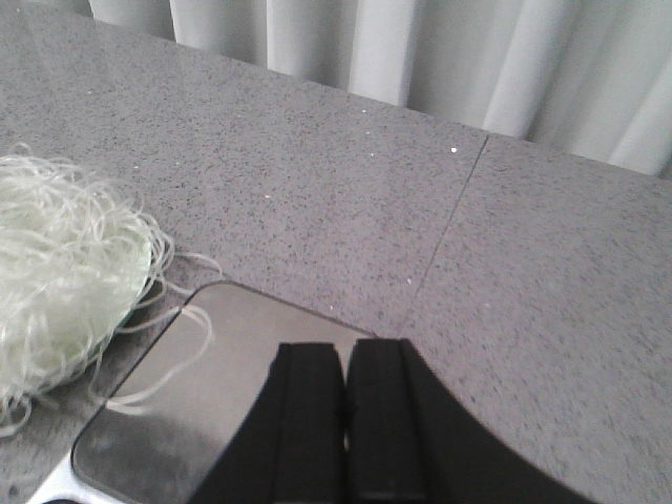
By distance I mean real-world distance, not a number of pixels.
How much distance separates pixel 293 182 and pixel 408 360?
390 mm

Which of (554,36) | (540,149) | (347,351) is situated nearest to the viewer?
(347,351)

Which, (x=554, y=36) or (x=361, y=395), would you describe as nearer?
(x=361, y=395)

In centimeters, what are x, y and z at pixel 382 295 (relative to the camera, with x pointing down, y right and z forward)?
(4.2, 3.8, 39.1)

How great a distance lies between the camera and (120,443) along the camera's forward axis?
0.267 m

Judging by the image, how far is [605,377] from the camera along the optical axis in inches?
13.91

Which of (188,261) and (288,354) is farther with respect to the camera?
(188,261)

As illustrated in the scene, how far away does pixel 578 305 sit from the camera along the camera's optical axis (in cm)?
39.6

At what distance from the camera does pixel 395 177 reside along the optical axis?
491 mm

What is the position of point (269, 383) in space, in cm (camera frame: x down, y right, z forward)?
(2.6, -1.1, 9.3)

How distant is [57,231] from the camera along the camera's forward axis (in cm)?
34.3

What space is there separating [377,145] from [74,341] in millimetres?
335

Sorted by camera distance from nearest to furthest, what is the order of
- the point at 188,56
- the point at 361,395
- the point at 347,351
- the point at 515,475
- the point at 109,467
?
the point at 515,475
the point at 361,395
the point at 109,467
the point at 347,351
the point at 188,56

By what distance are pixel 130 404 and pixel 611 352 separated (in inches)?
12.52

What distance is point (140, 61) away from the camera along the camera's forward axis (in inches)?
24.25

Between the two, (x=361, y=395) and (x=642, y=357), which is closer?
(x=361, y=395)

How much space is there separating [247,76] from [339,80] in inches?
4.27

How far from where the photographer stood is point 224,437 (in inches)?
10.74

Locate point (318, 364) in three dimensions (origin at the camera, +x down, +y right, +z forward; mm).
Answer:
(24, -3, 99)

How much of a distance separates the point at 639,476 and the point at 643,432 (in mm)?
30

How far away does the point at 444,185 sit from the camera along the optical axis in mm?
488

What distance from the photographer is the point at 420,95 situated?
0.586 meters

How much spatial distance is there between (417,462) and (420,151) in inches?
18.49
